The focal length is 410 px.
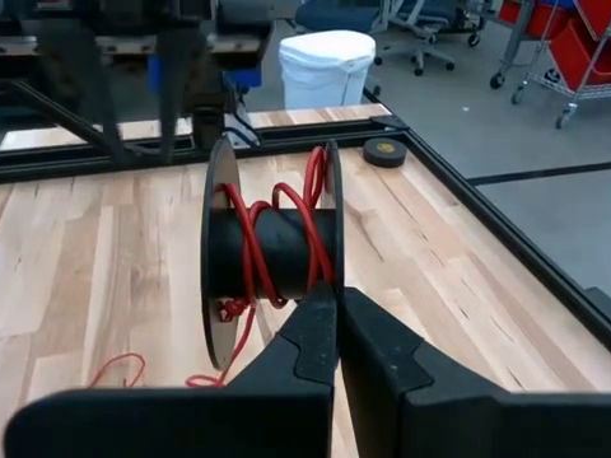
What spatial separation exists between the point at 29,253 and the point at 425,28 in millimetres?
3589

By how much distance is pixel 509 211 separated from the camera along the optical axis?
2.000 metres

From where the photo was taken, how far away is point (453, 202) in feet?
2.143

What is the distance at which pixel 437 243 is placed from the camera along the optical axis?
1.880 ft

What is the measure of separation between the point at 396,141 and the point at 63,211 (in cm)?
56.2

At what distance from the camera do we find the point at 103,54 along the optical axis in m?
0.249

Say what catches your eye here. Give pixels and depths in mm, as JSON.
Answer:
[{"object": "small black reel", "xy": [270, 248], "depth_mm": 122}]

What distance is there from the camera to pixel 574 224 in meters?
1.950

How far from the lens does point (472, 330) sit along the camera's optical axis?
0.461 metres

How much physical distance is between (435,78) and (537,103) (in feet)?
2.572

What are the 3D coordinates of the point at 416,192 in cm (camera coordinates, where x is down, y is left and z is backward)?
(-5.8, -18.0, -67.0)

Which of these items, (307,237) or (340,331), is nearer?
(340,331)

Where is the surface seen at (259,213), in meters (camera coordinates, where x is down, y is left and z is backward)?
(-0.005, 0.015, -0.128)

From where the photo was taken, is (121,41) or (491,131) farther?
(491,131)

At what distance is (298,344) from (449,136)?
2.724m

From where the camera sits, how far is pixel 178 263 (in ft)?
1.682

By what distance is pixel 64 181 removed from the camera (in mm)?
638

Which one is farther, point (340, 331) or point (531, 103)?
point (531, 103)
